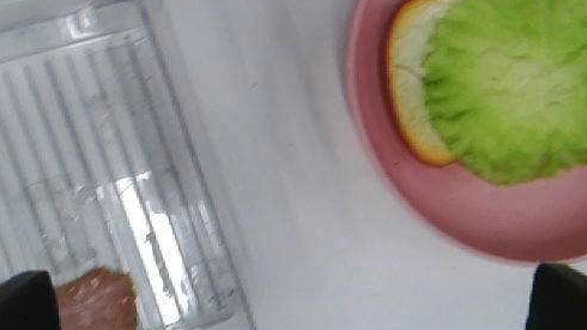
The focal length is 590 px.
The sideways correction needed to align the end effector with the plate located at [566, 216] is 0.16 m to the right.
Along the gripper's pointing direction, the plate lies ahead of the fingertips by 0.21 m.
